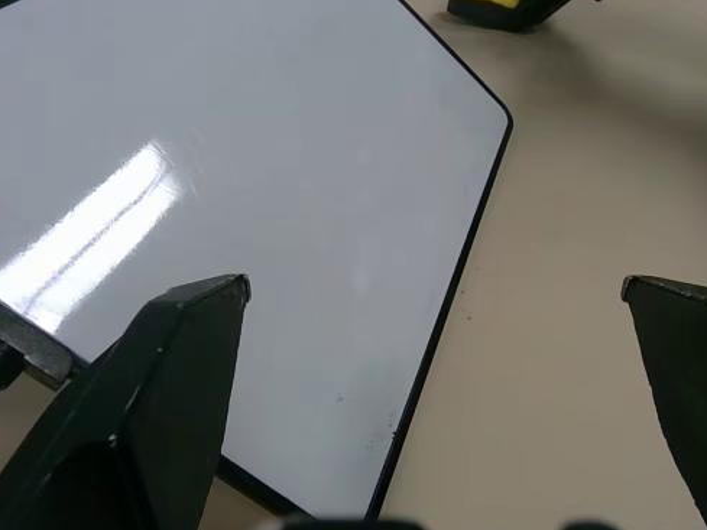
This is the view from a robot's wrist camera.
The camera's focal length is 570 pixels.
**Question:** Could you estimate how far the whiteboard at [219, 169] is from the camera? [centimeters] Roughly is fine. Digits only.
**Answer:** 21

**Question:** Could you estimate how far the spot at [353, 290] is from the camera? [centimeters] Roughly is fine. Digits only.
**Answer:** 22

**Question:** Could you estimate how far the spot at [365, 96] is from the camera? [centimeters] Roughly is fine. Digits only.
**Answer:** 28

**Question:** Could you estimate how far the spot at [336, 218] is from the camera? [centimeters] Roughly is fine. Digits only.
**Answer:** 23

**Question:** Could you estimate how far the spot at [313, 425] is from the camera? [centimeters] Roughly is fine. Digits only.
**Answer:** 19

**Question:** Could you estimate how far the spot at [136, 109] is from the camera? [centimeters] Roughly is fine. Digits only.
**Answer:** 20

